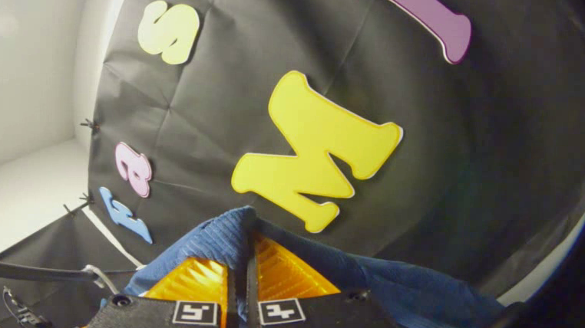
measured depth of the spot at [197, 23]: 0.489 metres
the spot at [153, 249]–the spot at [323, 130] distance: 0.867 metres
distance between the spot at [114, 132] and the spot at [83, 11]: 1.561 metres
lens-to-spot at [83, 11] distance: 1.012 metres
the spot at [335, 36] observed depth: 0.417 metres
